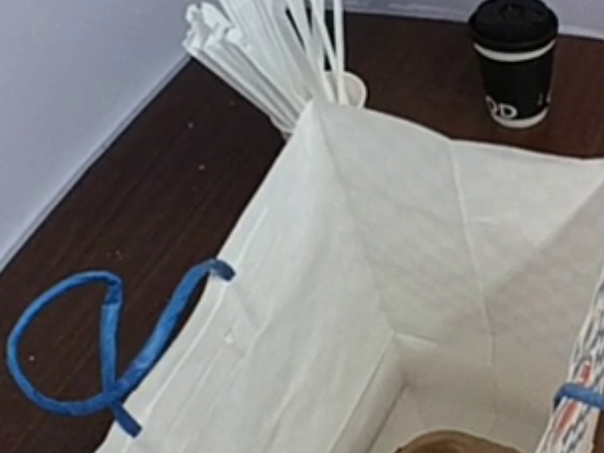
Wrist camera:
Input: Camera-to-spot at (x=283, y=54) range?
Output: approximately 58.3 cm
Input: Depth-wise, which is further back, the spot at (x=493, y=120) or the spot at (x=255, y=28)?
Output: the spot at (x=493, y=120)
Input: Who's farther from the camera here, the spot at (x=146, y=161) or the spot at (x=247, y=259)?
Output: the spot at (x=146, y=161)
